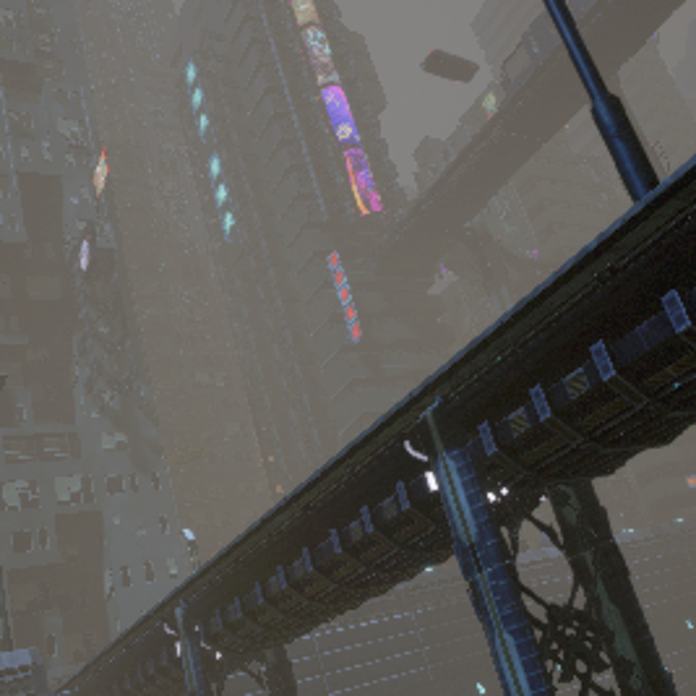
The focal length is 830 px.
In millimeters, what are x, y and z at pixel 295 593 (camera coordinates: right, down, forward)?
(-1158, 5655, 19077)

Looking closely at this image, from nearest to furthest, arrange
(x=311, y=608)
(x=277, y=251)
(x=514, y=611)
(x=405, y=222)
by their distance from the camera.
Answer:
(x=514, y=611) → (x=311, y=608) → (x=405, y=222) → (x=277, y=251)

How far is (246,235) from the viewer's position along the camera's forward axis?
250 ft

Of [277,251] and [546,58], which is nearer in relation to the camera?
[546,58]

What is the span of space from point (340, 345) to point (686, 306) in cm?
5669

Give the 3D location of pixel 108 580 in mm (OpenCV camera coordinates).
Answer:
(-14987, 14680, 52814)

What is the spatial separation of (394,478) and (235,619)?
8.47 m

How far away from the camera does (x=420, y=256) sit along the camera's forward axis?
232ft

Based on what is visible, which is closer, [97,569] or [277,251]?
[97,569]

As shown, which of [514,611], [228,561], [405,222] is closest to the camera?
[514,611]

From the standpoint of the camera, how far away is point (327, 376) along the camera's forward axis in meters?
68.5

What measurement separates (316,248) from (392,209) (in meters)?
8.40

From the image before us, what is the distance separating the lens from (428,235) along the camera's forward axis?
223 ft

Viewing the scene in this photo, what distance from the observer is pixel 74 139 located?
62.6m

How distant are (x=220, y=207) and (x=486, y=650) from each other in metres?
50.3

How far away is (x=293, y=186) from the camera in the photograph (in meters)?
73.2

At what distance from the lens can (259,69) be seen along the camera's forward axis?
261 ft

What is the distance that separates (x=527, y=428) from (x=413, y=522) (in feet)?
13.8

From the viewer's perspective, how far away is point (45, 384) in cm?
6055

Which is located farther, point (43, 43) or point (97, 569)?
point (43, 43)

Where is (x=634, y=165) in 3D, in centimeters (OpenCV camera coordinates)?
(375, -236, 1077)

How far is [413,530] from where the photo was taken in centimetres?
1572

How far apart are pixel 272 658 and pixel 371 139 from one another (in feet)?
201
